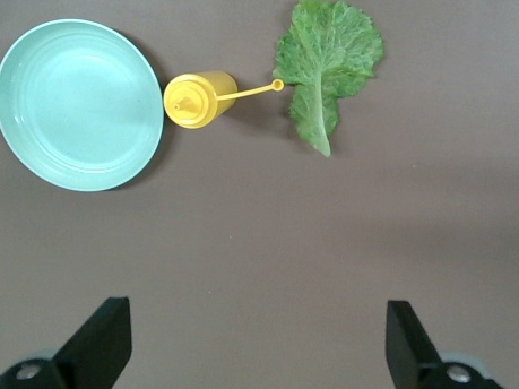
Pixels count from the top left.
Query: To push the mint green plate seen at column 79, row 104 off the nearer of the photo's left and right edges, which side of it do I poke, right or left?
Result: Right
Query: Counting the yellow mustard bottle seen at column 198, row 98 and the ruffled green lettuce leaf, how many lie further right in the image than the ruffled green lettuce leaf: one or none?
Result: None
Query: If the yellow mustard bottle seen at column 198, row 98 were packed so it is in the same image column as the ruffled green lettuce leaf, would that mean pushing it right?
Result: Yes
